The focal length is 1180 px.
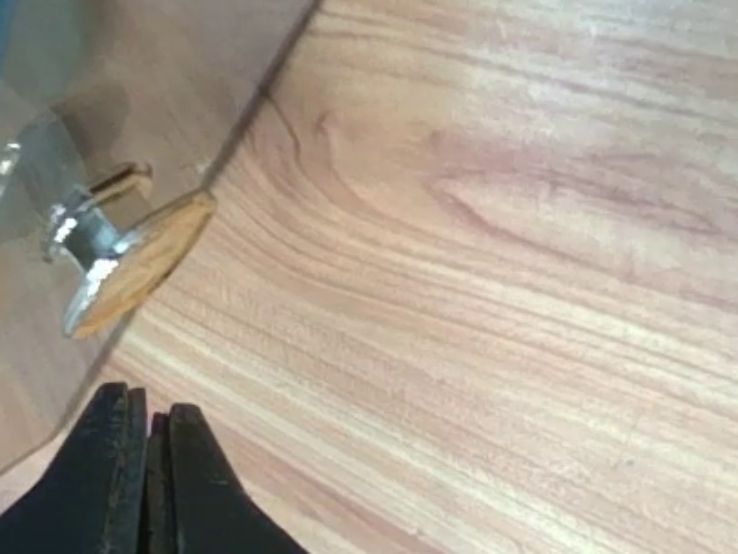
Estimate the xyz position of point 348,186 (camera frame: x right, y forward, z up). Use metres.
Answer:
(-0.004, 0.217, 0.016)

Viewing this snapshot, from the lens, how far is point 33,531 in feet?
0.303

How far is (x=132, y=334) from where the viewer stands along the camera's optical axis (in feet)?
0.970

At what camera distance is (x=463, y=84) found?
189 millimetres

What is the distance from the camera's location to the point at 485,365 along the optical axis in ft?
0.702

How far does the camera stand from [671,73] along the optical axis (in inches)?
6.53

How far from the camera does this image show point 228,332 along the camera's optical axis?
265 mm

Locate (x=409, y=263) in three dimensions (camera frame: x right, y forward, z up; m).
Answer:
(0.006, 0.216, 0.002)

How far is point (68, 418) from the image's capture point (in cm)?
34.5

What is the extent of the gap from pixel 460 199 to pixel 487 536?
72 mm

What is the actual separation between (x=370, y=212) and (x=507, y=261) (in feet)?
0.095

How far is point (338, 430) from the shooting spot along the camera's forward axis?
25.4 centimetres

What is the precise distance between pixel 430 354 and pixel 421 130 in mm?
45

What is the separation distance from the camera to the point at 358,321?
9.16 inches

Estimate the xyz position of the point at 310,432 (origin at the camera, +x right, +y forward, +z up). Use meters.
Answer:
(-0.014, 0.260, -0.034)
